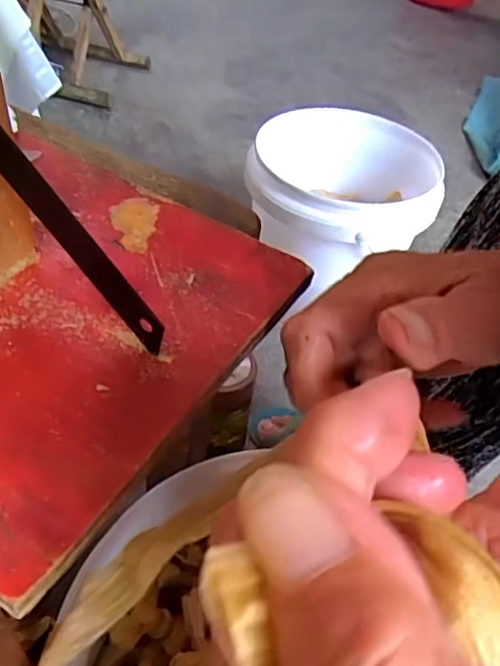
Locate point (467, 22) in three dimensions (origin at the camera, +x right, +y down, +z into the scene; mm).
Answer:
(710, -1020, 1980)

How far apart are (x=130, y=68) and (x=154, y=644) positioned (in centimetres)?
121.3

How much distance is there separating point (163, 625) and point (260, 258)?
28.6cm

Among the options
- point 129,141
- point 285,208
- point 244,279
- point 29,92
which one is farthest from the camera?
point 129,141

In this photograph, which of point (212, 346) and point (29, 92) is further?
point (29, 92)

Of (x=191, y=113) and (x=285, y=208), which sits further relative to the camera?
(x=191, y=113)

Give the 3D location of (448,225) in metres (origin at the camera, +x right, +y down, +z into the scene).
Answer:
(0.362, -0.195, 1.095)

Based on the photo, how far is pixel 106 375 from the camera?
0.641 ft

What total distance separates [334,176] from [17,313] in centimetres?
71.2

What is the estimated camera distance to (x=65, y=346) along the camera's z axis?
7.97 inches

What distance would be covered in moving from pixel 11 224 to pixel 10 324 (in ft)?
0.13

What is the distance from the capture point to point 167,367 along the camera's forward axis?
20.1 cm

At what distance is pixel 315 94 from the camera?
1.40 metres

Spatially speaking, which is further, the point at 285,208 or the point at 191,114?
the point at 191,114

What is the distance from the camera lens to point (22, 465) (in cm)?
17.0

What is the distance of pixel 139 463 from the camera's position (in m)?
0.17

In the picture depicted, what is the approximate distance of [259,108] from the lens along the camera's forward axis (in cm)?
128.6

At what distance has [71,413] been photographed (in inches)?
7.22

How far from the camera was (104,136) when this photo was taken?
1.15m

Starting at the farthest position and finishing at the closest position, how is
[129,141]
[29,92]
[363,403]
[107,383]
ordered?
[129,141], [29,92], [107,383], [363,403]

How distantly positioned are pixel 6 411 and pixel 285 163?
70.8 centimetres

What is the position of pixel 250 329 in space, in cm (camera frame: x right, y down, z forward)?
(0.0, -0.1, 21.8)

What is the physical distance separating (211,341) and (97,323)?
0.138 ft
